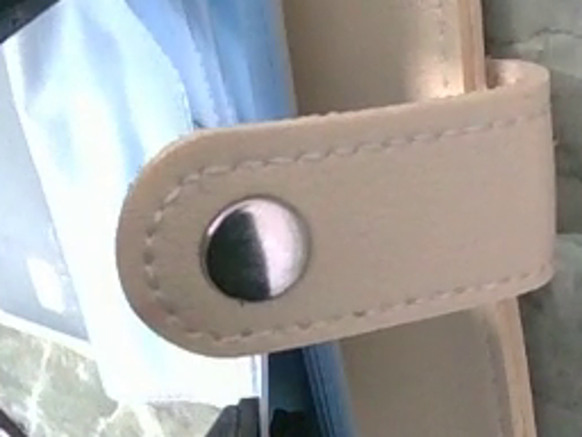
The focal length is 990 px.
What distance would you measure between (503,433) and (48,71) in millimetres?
95

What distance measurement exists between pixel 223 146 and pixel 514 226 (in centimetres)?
3.3

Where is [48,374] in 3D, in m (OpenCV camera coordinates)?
(-0.063, 0.041, 0.255)

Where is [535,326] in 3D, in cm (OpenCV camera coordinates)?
(3.1, 1.4, 12.3)

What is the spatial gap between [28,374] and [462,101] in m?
0.200

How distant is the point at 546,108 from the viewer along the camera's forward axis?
0.330 ft

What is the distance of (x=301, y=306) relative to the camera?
0.092 m

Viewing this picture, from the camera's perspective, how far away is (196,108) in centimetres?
13.9

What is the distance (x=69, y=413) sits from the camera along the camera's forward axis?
0.256 meters

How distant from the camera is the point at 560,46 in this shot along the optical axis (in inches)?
4.17

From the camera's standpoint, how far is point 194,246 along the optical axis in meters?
0.087

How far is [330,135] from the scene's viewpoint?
0.293ft

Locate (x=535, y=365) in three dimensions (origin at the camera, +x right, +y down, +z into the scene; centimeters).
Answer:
(3.1, 1.9, 12.5)

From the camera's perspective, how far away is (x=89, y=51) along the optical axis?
0.158 metres

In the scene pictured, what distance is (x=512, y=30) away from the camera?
0.110 metres
